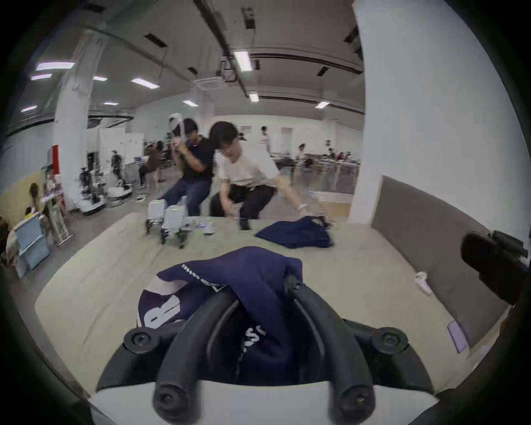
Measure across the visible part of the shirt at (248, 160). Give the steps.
Physical size ≈ 34.8 cm
Endpoints: (247, 186), (249, 141)
Apparent size = √((249 − 247)² + (186 − 141)²) = 45 px
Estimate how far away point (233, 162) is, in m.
1.086
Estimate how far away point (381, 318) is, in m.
0.355
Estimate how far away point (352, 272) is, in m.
0.583
